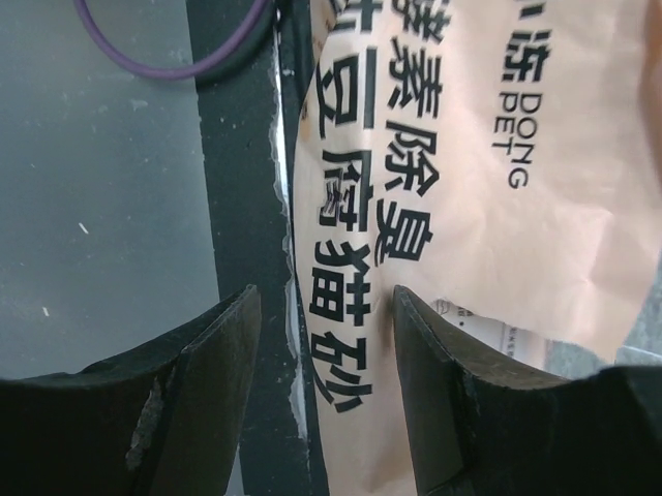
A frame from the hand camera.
Question: please estimate depth for the black rail at (243, 155)
In millimeters, please. A rough figure will do.
Answer: around 273 mm

Question: please estimate depth for pixel (348, 80)
In millimeters, please. A rough figure will do.
Answer: around 130 mm

Question: please estimate depth for pixel (102, 138)
In millimeters, please. A rough figure will do.
Answer: around 277 mm

Question: please estimate depth for pixel (380, 354)
In millimeters, please. A rough figure will do.
Answer: around 146 mm

Question: please estimate depth for pixel (279, 93)
In millimeters, please. A rough figure will do.
Answer: around 266 mm

Question: please estimate depth for pixel (515, 239)
In millimeters, please. A rough figure will do.
Answer: around 154 mm

Question: Depth reading at pixel (314, 271)? In millimeters, please. A rough figure will do.
Answer: around 145 mm

Question: Estimate the distance that separates pixel (314, 271) and pixel (380, 354). In millimeters, please. A rough figure will do.
Answer: around 38 mm

